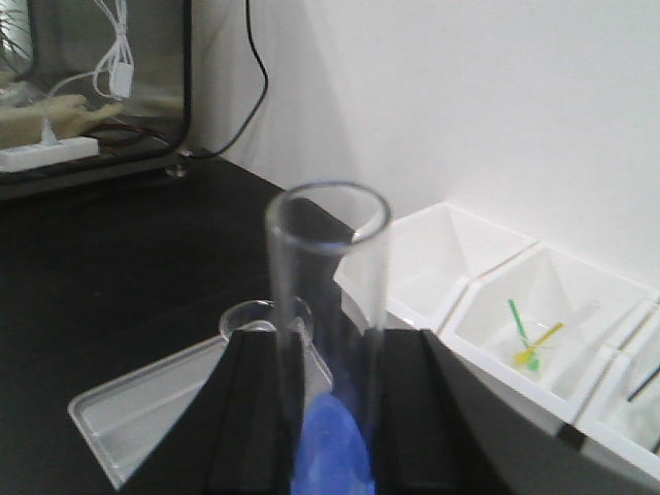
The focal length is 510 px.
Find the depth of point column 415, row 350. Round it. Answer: 10 cm.
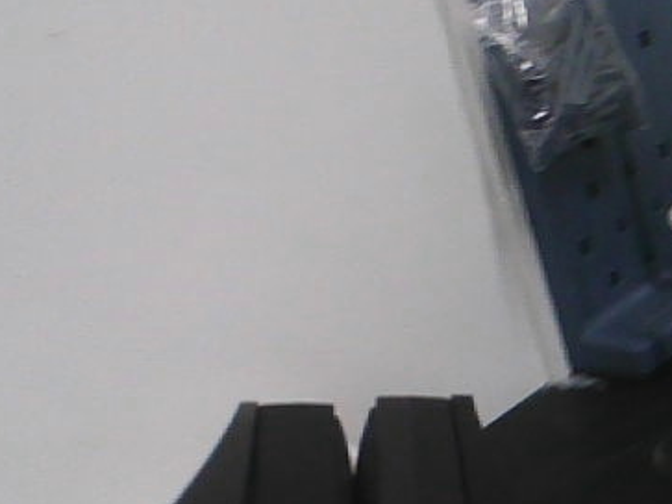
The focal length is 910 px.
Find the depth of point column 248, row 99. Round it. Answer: 82 cm.
